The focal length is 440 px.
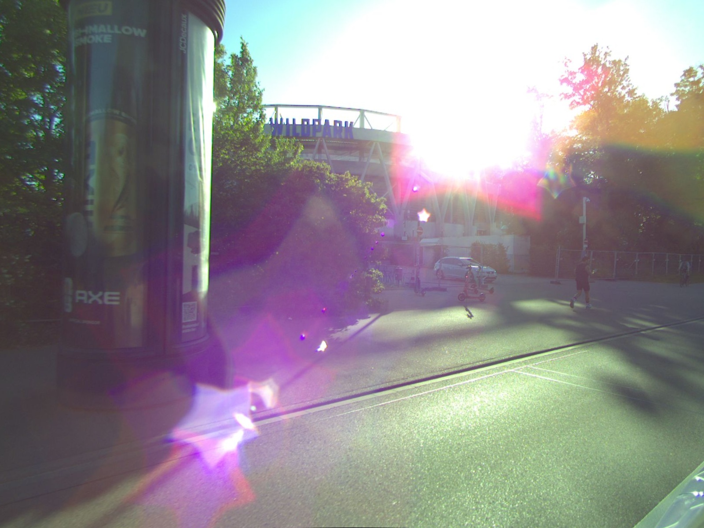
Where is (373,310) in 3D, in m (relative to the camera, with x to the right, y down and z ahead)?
(0.59, 1.20, 11.77)

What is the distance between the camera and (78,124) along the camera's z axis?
4.39 m

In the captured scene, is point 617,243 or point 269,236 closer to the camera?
point 269,236

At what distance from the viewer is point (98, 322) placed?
4.32 m

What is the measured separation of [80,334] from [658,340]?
943cm

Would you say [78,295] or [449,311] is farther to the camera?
[449,311]

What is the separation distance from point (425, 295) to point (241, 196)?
817 cm

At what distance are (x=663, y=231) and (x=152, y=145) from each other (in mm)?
50137

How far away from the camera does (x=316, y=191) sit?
11.1 metres

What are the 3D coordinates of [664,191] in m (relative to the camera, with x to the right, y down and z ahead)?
(25.68, -5.73, 35.53)

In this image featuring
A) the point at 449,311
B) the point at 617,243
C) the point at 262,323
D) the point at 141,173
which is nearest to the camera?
the point at 141,173

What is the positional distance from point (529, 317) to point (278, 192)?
23.0ft

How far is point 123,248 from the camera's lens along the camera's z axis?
14.2 ft

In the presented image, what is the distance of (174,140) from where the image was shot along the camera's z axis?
4471mm

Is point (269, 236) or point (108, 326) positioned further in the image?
point (269, 236)

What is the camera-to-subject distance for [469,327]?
9.49 meters

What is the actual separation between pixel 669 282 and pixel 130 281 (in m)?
32.0

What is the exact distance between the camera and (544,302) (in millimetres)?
15054

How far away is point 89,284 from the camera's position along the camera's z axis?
4330mm

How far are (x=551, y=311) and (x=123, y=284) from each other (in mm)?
11435

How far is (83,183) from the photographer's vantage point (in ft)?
14.4

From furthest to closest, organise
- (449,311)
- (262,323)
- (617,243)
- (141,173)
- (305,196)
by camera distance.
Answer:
(617,243) → (449,311) → (305,196) → (262,323) → (141,173)

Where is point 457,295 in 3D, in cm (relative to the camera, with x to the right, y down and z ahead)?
(392, 114, 1616)
